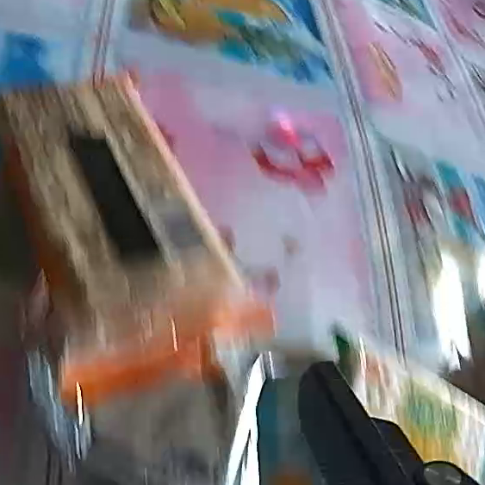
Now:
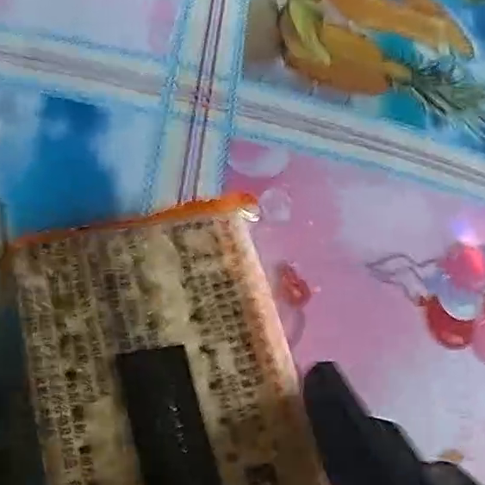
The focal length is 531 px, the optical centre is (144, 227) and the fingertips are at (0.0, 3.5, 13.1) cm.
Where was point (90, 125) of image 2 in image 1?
[36, 51]
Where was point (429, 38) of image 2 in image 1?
[256, 14]
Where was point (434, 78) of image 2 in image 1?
[259, 37]
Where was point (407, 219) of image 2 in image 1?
[239, 107]
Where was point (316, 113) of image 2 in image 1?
[175, 51]
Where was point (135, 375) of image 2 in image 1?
[81, 149]
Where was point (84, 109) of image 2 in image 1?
[31, 42]
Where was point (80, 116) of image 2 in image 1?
[29, 46]
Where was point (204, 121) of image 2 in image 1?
[104, 51]
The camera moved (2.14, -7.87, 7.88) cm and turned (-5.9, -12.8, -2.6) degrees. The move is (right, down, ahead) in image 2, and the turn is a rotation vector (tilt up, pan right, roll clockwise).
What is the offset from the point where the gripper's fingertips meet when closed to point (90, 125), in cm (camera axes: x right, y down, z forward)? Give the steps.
Match in image 1: (36, 51)
Lens distortion: too large to triangulate
Estimated depth ≈ 15.1 cm
Right of the camera = (x − centre x) × depth ÷ focal length = (90 − 144) × 15.1 ÷ 531 = -1.5 cm
Down from the camera = (y − centre y) × depth ÷ focal length = (125 − 227) × 15.1 ÷ 531 = -2.9 cm
From the fingertips = (right, down, depth) − fingertips = (-1.5, -2.9, 15.1) − (0.0, 3.5, 13.1) = (-1.5, -6.4, 2.0) cm
Between the fingers? no
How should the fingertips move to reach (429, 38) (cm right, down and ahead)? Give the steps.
Match in image 1: (256, 14)
Lens distortion: noticeable, but triangulation still works here
With the camera's turn undone = (256, 14) rotated by (5.9, 12.8, 2.6) degrees = (411, -65)
Parallax in y = -65 − 38 = -103 px
Pixels from centre = -65 − 227 = -292 px
Depth = (focal length × move down − pixels from centre × move ahead) ÷ parallax = (531 × (-7.87) − (-292) × 7.88) ÷ (-103) = (-4178.97 − (-2300.96)) ÷ (-103) = -1878.01 ÷ (-103) = 18.2 cm
Right of the camera ≈ 11.4 cm
Down from the camera ≈ -7.7 cm
From the fingertips = (right, down, depth) − fingertips = (11.4, -7.7, 18.2) − (0.0, 3.5, 13.1) = (11.4, -11.2, 5.1) cm
Between the fingers? no
